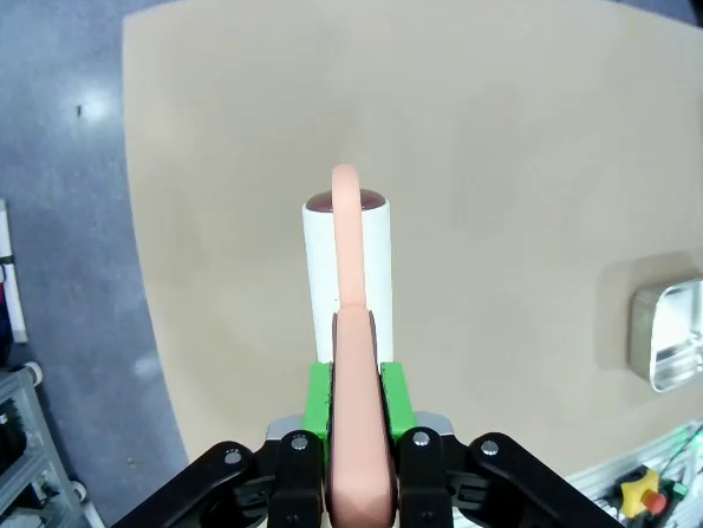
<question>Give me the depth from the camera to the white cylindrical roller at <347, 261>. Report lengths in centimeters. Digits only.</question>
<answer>17.0</answer>
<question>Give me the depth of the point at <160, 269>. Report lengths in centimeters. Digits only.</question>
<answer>36.7</answer>
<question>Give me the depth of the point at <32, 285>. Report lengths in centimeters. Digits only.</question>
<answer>107.8</answer>
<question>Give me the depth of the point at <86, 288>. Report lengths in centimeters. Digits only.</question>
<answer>110.5</answer>
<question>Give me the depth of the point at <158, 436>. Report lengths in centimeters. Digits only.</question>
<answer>119.1</answer>
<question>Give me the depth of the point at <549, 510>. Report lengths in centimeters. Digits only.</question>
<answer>7.9</answer>
